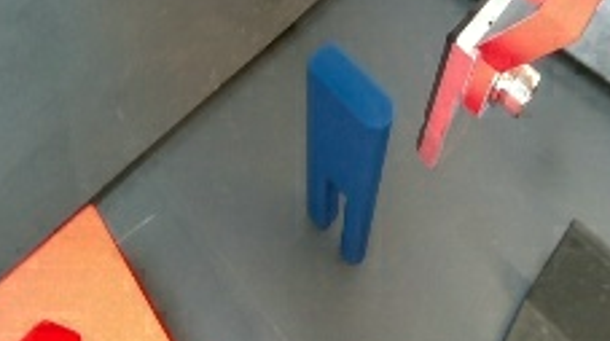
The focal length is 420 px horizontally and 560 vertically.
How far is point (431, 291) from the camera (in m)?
0.234
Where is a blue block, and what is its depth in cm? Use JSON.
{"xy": [350, 114], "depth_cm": 16.7}
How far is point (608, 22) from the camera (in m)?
0.294
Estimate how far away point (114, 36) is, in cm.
25.3
